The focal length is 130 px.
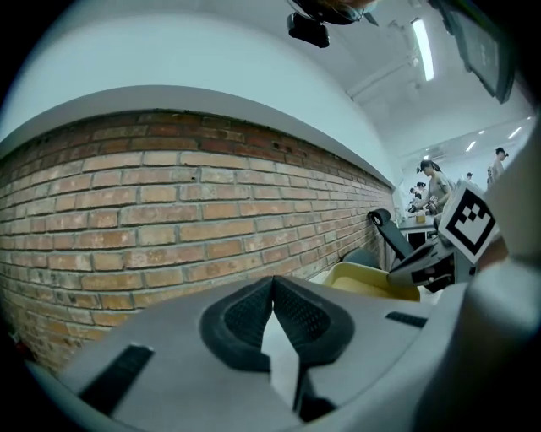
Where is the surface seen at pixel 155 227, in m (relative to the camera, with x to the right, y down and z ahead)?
(-0.309, 0.033, 0.270)

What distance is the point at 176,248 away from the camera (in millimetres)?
292

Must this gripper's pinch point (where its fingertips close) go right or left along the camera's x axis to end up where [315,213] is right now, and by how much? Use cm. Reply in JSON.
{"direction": "right", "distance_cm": 20.7}

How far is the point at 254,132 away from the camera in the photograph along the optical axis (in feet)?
1.578

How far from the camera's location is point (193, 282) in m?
0.300

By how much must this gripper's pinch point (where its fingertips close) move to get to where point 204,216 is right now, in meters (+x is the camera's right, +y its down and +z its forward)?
(-0.203, -0.049, 0.235)

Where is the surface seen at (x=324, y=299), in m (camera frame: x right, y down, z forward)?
(0.033, 0.052, 0.067)

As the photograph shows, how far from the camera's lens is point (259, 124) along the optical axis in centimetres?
45.3

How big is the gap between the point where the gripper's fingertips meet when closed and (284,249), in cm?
37.4

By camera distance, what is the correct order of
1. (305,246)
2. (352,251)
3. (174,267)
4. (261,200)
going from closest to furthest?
(174,267) < (261,200) < (305,246) < (352,251)

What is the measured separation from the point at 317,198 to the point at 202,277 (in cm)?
58.9

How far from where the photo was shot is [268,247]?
439 millimetres

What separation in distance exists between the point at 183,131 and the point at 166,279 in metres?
0.462

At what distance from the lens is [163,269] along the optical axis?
0.264 meters

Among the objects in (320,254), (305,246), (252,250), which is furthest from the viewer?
(320,254)

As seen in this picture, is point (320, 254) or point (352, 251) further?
point (352, 251)

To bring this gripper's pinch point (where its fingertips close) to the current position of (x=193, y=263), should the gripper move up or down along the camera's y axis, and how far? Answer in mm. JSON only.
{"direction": "down", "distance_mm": 82}

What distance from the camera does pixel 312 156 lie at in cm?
66.1

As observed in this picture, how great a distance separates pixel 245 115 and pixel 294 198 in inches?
15.04

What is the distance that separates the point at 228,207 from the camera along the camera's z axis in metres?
0.387

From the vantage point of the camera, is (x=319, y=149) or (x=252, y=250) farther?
(x=319, y=149)

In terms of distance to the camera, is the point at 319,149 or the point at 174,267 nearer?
the point at 174,267

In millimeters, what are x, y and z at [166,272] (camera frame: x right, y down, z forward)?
(-280, 155, 266)

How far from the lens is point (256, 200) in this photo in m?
0.446

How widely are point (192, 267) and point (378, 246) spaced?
5.190ft

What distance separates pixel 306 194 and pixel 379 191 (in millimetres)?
1616

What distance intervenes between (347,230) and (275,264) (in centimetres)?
56.2
